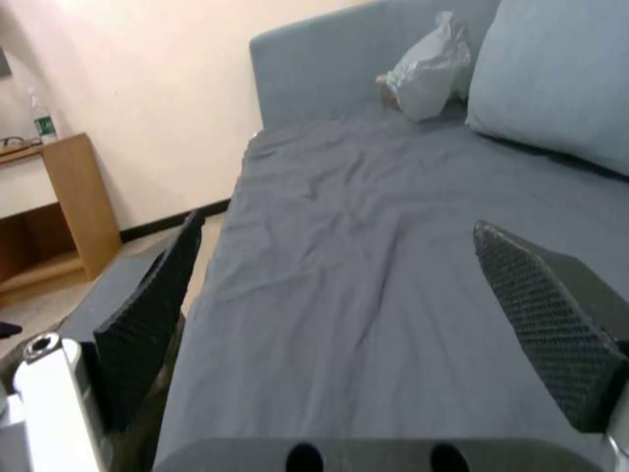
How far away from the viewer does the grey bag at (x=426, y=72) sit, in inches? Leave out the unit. 26.1
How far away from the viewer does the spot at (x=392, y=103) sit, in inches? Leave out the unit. 39.0
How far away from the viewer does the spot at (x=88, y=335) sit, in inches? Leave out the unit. 2.8
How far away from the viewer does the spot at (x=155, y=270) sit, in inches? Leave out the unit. 3.6
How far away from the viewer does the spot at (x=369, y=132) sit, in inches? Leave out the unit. 32.4
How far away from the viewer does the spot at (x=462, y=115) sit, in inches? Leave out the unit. 30.4
